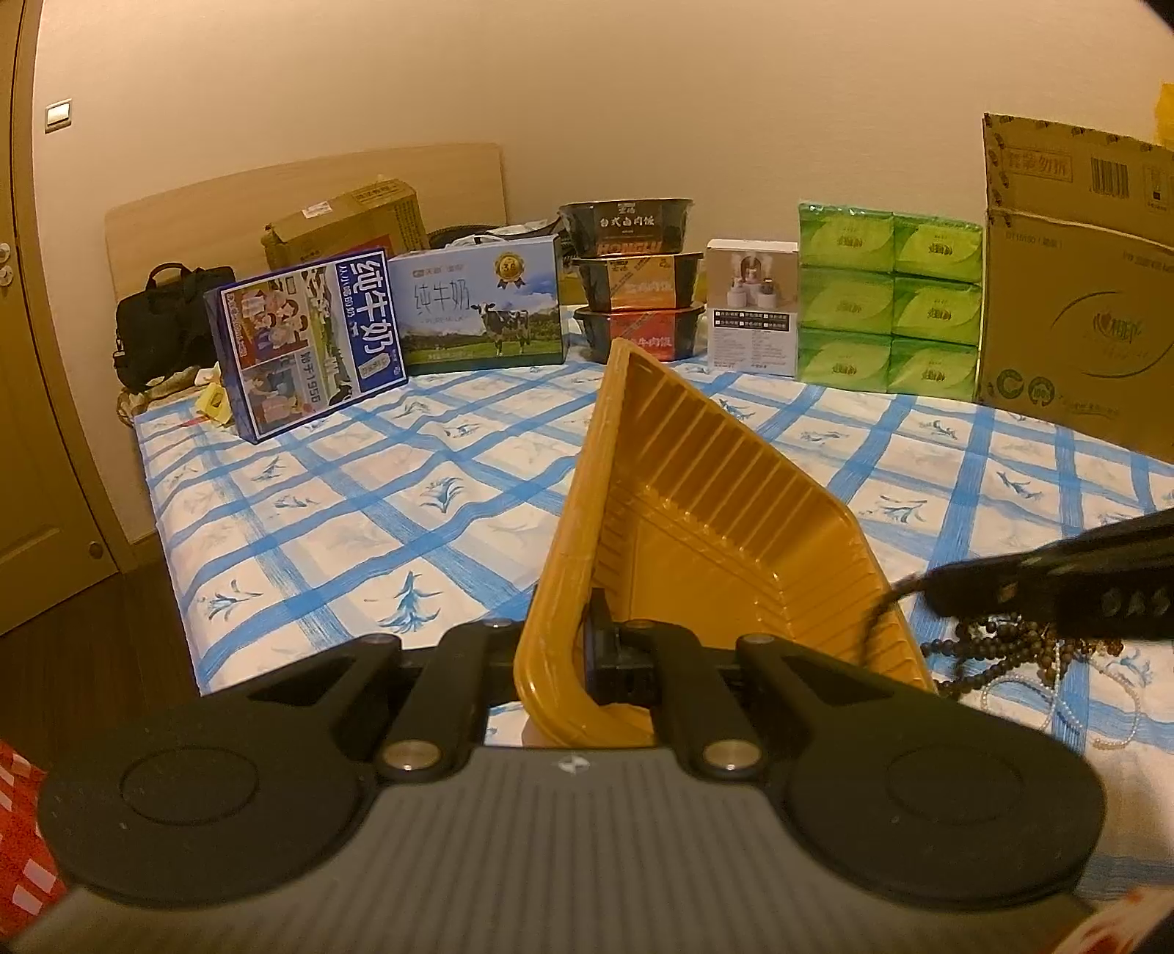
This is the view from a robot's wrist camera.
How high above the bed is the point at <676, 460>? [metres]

0.082 m

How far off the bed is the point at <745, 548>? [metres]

0.019 m

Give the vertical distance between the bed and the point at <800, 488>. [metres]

0.056 m

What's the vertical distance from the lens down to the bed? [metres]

0.235 m

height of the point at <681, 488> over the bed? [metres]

0.064 m

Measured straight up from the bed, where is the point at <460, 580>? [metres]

0.000 m

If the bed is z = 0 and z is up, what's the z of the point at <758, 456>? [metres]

0.080 m

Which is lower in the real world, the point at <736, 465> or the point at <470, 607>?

the point at <470, 607>

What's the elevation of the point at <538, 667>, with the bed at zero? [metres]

0.160 m

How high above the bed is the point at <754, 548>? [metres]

0.018 m

